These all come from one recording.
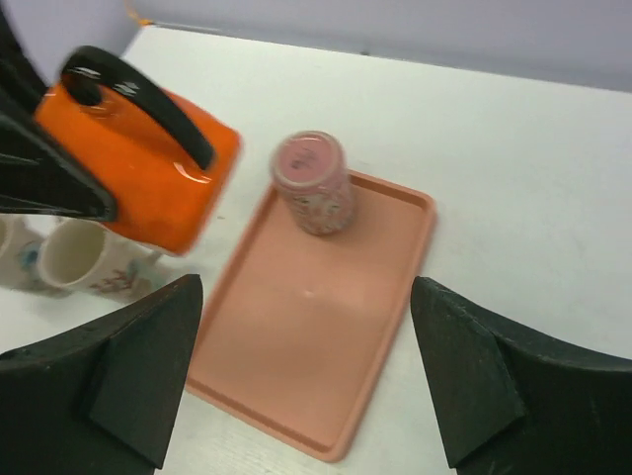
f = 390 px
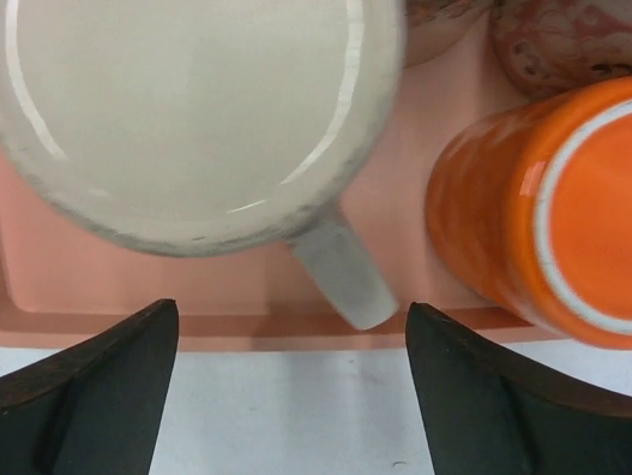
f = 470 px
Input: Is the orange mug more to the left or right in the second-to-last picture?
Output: left
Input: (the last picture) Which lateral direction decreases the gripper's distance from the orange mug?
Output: right
